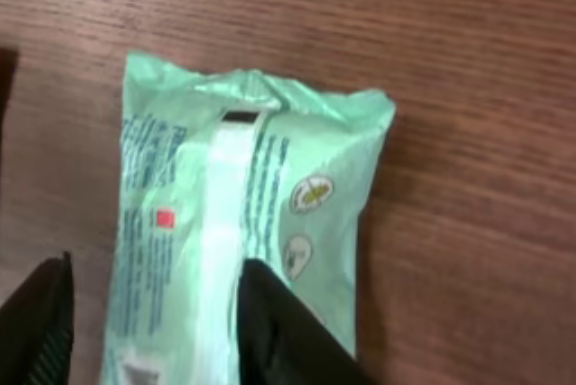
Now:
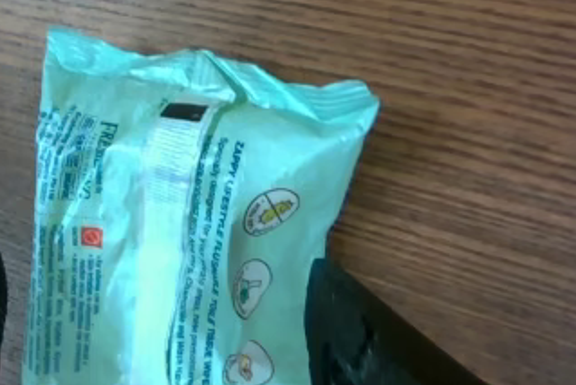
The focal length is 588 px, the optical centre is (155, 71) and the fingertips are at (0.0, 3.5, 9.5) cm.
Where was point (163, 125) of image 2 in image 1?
[224, 127]
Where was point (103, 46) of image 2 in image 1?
[171, 67]
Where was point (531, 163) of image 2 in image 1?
[535, 166]
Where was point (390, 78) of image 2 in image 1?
[415, 95]
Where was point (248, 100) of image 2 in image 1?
[291, 108]
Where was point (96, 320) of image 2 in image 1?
[167, 290]
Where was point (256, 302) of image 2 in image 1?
[300, 269]
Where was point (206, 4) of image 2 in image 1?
[262, 33]
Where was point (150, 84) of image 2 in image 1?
[211, 96]
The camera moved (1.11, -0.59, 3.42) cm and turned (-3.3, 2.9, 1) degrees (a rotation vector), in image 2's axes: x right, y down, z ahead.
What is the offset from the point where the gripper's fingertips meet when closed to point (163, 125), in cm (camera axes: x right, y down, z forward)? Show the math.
In image 1: (224, 127)
Lens distortion: small
Without the rotation = (224, 127) rotated by (3.3, -2.9, -1) degrees = (194, 92)
Parallax in y = 92 − 125 = -33 px
Pixels from centre = 92 − 71 = 21 px
Depth = (focal length × move down − pixels from centre × move ahead) / parallax = (588 × (-0.59) − 21 × 3.42) / (-33) = (-346.92 − 71.82) / (-33) = -418.74 / (-33) = 12.7 cm
Right of the camera = (x − centre x) × depth / focal length = (163 − 155) × 12.7 / 588 = 0.2 cm
Down from the camera = (y − centre y) × depth / focal length = (125 − 71) × 12.7 / 588 = 1.2 cm
From the fingertips = (right, down, depth) − fingertips = (0.2, 1.2, 12.7) − (0.0, 3.5, 9.5) = (0.2, -2.3, 3.2) cm
Between the fingers? no
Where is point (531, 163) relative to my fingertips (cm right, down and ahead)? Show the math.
In image 1: (535, 166)
Lens distortion: small
Without the rotation = (535, 166) rotated by (3.3, -2.9, -1) degrees = (493, 123)
Parallax in y = 123 − 163 = -40 px
Pixels from centre = 123 − 71 = 52 px
Depth = (focal length × move down − pixels from centre × move ahead) / parallax = (588 × (-0.59) − 52 × 3.42) / (-40) = (-346.92 − 177.84) / (-40) = -524.76 / (-40) = 13.1 cm
Right of the camera = (x − centre x) × depth / focal length = (531 − 155) × 13.1 / 588 = 8.4 cm
Down from the camera = (y − centre y) × depth / focal length = (163 − 71) × 13.1 / 588 = 2.0 cm
From the fingertips = (right, down, depth) − fingertips = (8.4, 2.0, 13.1) − (0.0, 3.5, 9.5) = (8.4, -1.5, 3.6) cm
Between the fingers? no
